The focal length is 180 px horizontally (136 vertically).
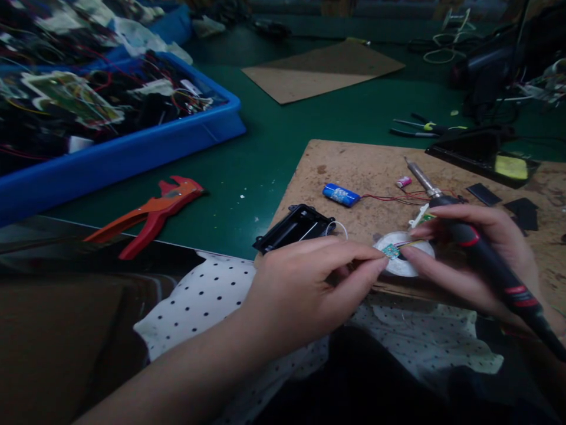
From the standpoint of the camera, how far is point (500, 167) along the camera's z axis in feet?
0.679

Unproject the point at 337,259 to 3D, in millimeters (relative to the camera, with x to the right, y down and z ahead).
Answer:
(37, 42, 120)

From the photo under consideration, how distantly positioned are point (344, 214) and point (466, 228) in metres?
0.152

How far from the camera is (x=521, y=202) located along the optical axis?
0.597 feet

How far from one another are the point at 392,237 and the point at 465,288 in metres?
0.079

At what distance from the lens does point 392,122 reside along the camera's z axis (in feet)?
1.148

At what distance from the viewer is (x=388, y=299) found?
1.059 ft

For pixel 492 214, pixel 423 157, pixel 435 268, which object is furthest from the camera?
pixel 423 157

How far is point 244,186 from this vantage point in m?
0.356

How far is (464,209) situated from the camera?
105 mm

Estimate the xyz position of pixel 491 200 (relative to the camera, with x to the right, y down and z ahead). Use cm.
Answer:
(30.0, -2.4, 19.6)

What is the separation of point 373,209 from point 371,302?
0.277m

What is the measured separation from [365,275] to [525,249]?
0.407ft

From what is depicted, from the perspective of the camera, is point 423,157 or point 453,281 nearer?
point 453,281

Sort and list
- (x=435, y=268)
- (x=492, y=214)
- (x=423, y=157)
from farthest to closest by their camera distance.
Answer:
(x=423, y=157)
(x=435, y=268)
(x=492, y=214)

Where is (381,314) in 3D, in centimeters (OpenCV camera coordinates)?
(18.4, 26.2, 30.9)

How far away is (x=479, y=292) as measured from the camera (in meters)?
0.105

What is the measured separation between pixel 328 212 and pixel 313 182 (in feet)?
0.250

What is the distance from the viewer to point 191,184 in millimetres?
358

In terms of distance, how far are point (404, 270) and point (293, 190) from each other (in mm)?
214

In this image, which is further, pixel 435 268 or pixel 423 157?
pixel 423 157

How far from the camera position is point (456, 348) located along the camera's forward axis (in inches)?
8.66
